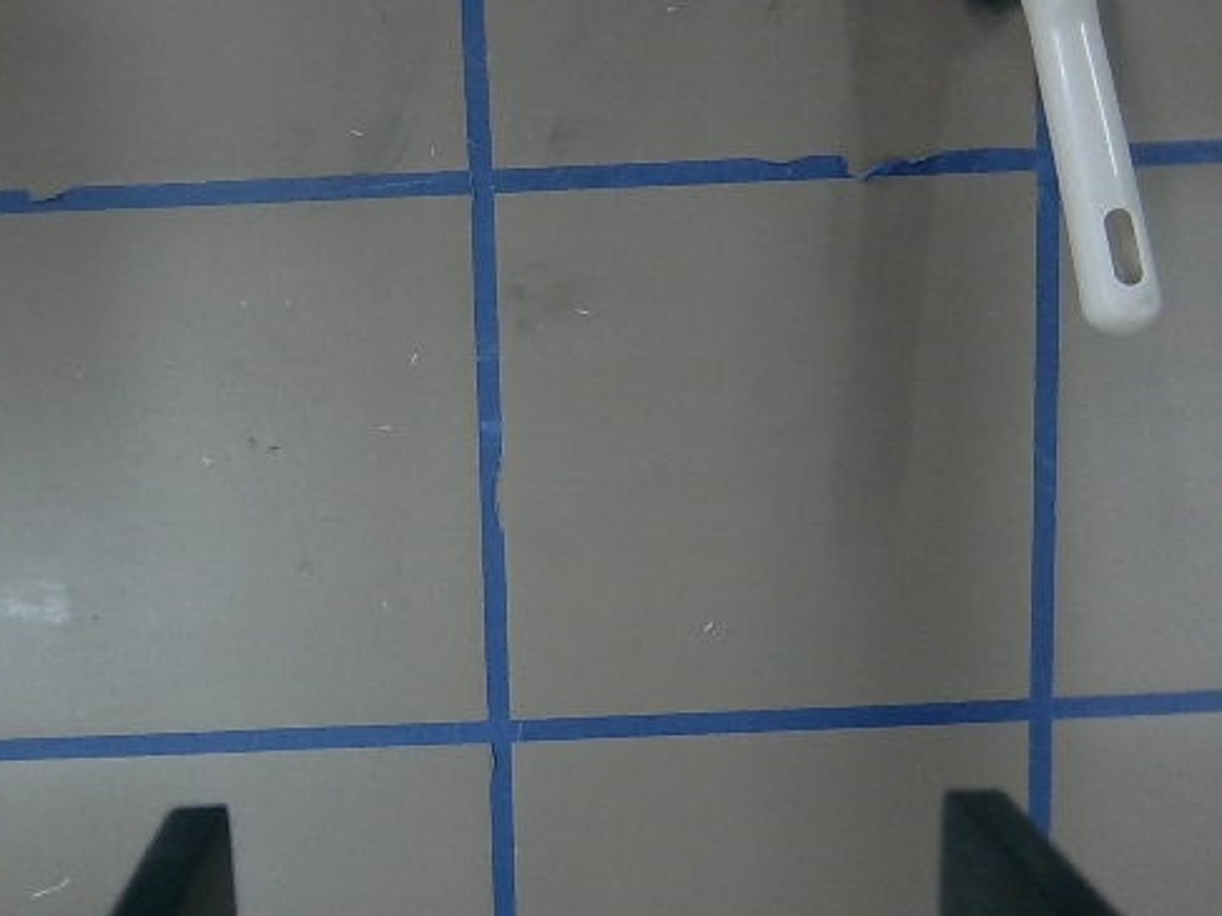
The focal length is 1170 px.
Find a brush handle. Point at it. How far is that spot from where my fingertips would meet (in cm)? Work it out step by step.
Where the fingertips would meet: pixel (578, 824), depth: about 16.0 cm
Brush handle: pixel (1115, 264), depth: about 41.0 cm
Ahead = object depth - fingertip depth = 41.0 - 16.0 = 25.0 cm
Right of the fingertips: about 20.8 cm
Down from the fingertips: about -10.7 cm
Distance = sqrt(ahead^2 + right^2 + down^2) = sqrt(25.0^2 + 20.8^2 + (-10.7)^2) = 34.2 cm
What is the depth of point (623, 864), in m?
0.520
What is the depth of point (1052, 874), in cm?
12.2
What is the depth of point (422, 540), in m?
0.504
